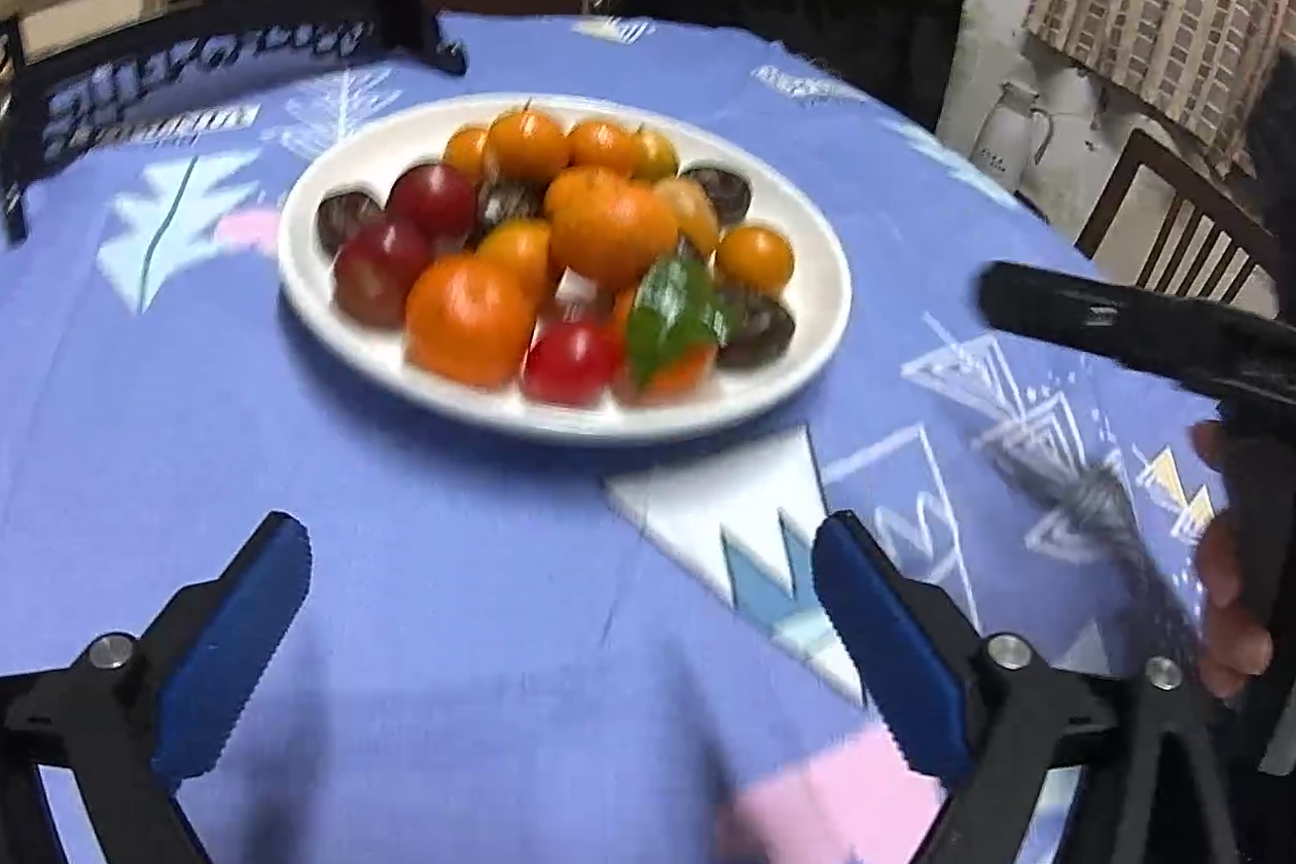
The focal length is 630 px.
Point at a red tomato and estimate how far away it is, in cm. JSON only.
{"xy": [571, 362], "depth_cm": 21.4}
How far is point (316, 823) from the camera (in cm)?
11.7
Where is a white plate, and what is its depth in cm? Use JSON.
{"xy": [376, 153], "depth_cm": 31.5}
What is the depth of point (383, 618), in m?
0.166
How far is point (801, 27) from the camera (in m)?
1.248
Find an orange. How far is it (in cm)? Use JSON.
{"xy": [468, 316], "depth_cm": 20.7}
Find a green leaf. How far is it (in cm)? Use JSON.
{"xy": [680, 312], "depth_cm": 21.1}
